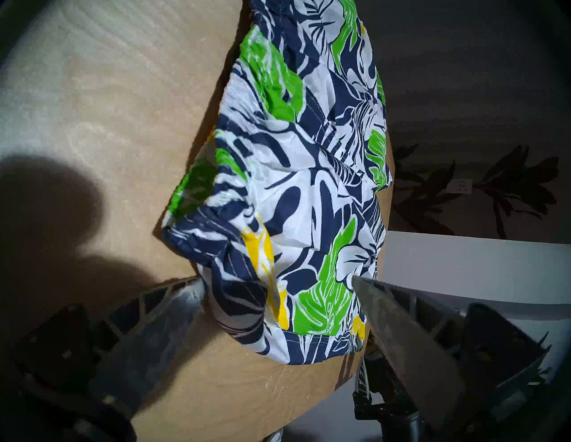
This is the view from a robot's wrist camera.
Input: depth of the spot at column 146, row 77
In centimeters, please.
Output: approx. 8.3 centimeters
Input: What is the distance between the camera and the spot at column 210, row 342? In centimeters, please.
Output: approx. 12.3 centimeters
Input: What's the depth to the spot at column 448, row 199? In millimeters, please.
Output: approx. 1019 millimeters
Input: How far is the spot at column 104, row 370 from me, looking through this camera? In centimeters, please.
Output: approx. 4.5 centimeters
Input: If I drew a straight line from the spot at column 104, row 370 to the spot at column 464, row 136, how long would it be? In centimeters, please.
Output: approx. 144.4 centimeters
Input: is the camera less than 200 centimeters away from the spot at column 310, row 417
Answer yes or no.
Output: yes
